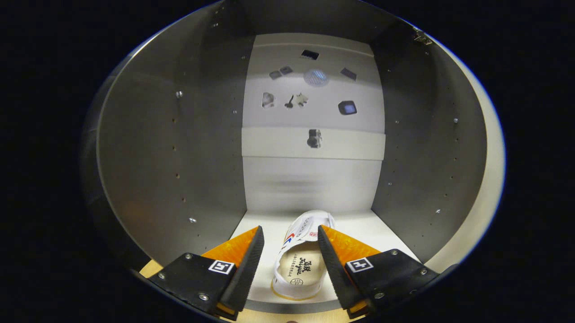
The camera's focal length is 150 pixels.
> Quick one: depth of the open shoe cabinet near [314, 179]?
about 33.3 centimeters
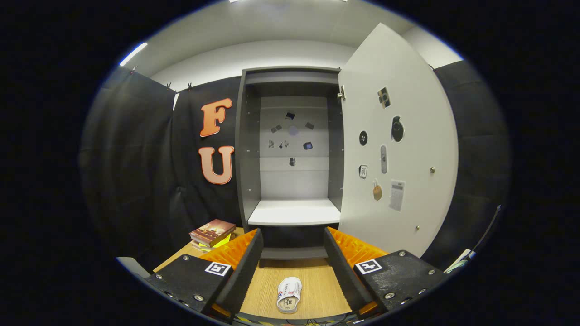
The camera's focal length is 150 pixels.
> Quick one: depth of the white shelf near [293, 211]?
about 54.1 centimeters
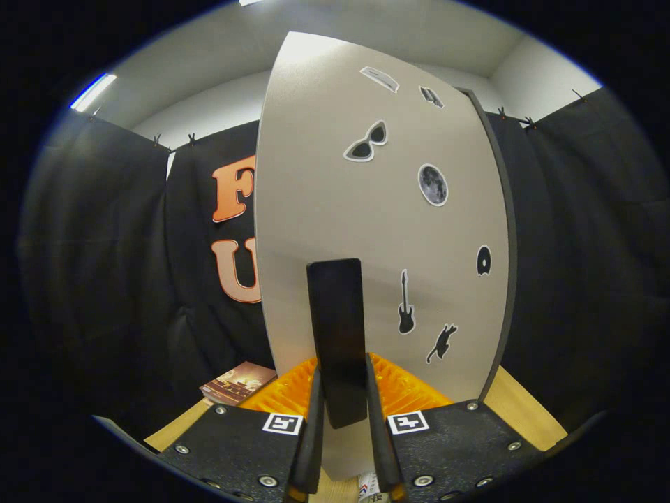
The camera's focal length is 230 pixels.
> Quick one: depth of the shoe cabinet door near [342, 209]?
about 14.9 centimeters
